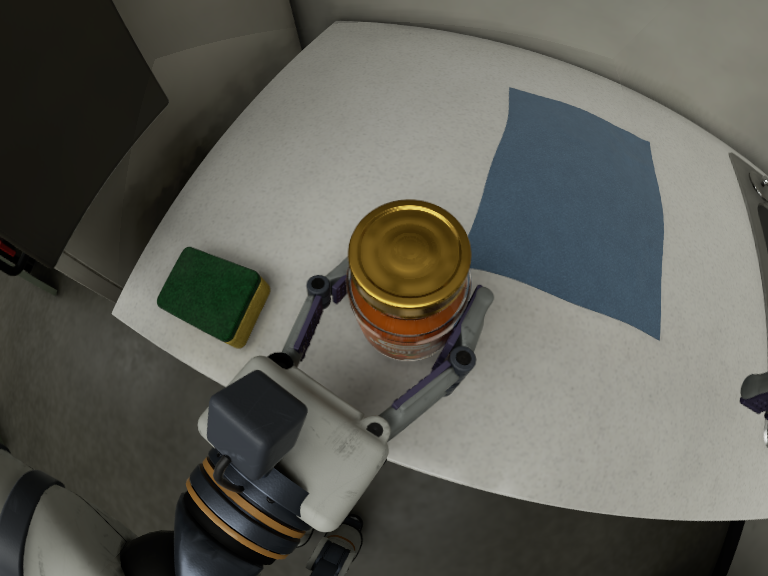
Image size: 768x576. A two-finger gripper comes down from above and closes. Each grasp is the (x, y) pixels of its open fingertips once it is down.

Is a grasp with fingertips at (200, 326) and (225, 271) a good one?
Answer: No

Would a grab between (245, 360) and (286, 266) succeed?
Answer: No

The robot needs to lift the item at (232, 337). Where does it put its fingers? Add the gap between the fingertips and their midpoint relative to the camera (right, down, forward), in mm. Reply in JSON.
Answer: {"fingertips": [[196, 341], [237, 258]], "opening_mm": 87, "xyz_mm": [-154, 10, 286]}

